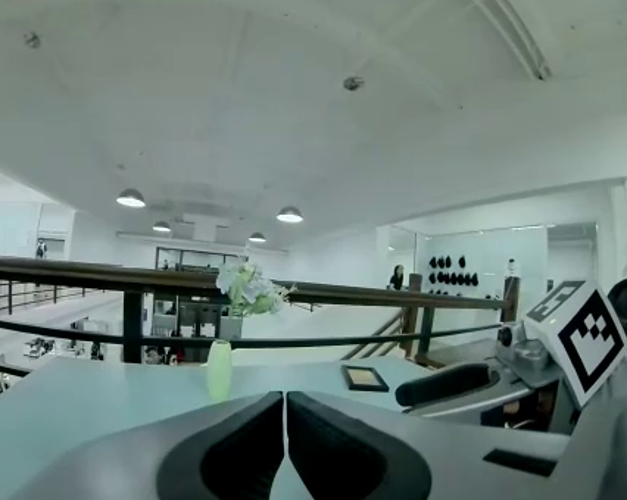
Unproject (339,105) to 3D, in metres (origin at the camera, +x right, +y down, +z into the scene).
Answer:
(0.385, -1.973, 2.847)

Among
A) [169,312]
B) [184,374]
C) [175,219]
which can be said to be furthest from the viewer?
[169,312]

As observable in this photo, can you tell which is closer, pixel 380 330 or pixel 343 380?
pixel 343 380

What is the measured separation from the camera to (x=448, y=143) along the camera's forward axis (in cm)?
279.0

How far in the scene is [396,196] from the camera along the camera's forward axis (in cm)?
356.2

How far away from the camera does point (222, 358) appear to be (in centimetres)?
38.6

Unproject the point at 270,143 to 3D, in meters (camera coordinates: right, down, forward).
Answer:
(-0.668, -1.765, 3.493)

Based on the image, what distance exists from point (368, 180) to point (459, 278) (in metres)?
2.685

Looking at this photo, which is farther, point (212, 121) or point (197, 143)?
point (197, 143)

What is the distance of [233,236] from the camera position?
609.8cm

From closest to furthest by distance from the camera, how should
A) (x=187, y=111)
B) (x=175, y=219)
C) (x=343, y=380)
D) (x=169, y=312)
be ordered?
(x=343, y=380) < (x=187, y=111) < (x=175, y=219) < (x=169, y=312)

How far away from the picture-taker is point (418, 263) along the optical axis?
4771mm

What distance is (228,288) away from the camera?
39.3 centimetres

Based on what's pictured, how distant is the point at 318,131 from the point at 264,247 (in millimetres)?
4034

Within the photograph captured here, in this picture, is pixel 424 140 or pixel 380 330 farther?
pixel 424 140

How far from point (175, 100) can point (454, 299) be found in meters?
3.588

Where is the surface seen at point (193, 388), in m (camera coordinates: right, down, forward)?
(-0.263, 0.306, 0.386)

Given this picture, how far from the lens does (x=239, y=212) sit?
18.360 feet

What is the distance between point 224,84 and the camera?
2.329 m

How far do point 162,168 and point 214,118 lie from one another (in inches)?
61.76

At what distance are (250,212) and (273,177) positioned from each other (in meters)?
1.587

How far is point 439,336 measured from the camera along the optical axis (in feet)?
3.963

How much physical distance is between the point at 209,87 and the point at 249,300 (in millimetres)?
3097
